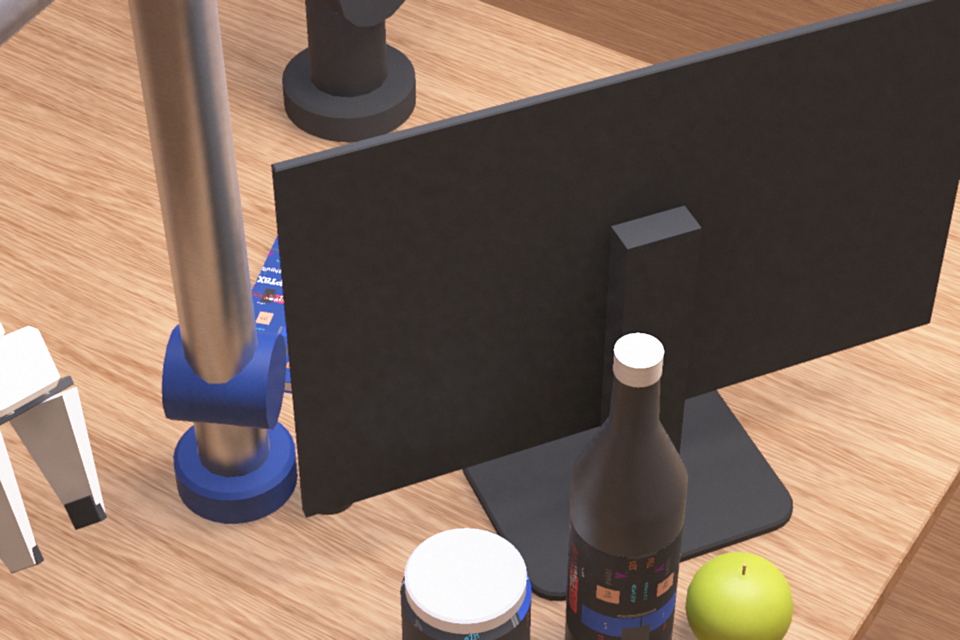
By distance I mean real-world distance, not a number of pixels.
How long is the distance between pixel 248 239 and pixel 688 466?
0.457 meters

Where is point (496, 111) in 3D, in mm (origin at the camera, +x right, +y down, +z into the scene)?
(10, -130, 1289)

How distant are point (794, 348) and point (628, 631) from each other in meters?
0.280

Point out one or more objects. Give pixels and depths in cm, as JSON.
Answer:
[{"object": "jar", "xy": [465, 589], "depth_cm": 138.2}]

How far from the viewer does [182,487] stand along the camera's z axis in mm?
1566

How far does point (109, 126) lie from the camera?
6.310ft

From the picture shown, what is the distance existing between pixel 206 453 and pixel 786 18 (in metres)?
2.004

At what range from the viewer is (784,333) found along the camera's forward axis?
60.83 inches

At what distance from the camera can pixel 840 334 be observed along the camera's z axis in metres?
1.573

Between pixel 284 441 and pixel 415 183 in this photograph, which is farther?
pixel 284 441

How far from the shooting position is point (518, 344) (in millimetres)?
1435

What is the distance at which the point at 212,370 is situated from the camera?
147.9cm

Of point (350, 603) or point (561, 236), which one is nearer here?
point (561, 236)

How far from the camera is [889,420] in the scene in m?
1.649

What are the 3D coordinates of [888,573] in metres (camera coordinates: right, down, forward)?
(0.303, 0.188, 1.535)

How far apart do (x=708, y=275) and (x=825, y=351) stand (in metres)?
0.161

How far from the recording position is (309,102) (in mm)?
1892

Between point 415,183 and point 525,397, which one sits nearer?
point 415,183
